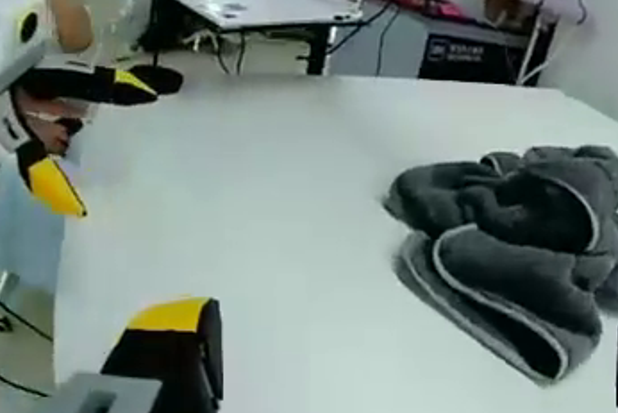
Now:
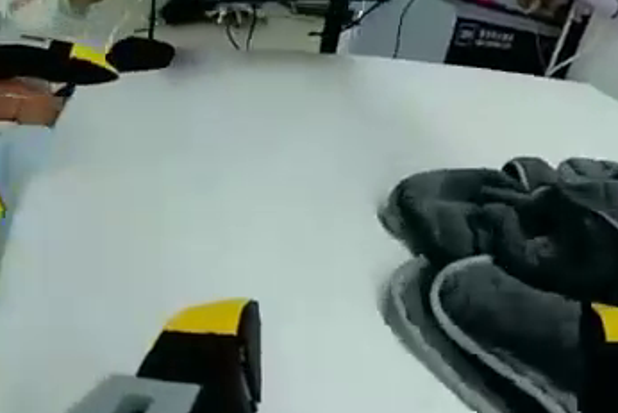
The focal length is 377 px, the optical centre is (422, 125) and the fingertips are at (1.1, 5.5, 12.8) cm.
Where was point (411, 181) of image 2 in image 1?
[406, 175]
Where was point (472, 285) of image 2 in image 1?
[463, 246]
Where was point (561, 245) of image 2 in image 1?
[529, 210]
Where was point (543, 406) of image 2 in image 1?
[533, 330]
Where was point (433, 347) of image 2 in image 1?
[438, 294]
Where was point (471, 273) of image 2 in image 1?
[461, 237]
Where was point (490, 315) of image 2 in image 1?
[479, 266]
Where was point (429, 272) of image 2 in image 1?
[429, 241]
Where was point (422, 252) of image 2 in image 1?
[421, 228]
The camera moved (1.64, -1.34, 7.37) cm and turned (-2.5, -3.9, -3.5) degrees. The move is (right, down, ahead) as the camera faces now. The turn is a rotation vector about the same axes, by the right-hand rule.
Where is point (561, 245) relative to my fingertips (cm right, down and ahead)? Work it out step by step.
Same point in image 1: (529, 210)
Lens distortion: too large to triangulate
Depth ≈ 22.1 cm
Right of the camera ≈ 8.9 cm
Down from the camera ≈ 7.7 cm
From the fingertips = (right, down, depth) − fingertips = (8.9, 7.7, 22.1) − (1.1, 5.5, 12.8) = (7.8, 2.2, 9.3) cm
Between the fingers? no
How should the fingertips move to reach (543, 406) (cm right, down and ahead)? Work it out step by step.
Same point in image 1: (533, 330)
Lens distortion: too large to triangulate
Depth ≈ 16.4 cm
Right of the camera ≈ 7.0 cm
Down from the camera ≈ 16.3 cm
From the fingertips = (right, down, depth) − fingertips = (7.0, 16.3, 16.4) − (1.1, 5.5, 12.8) = (5.9, 10.8, 3.6) cm
Between the fingers? no
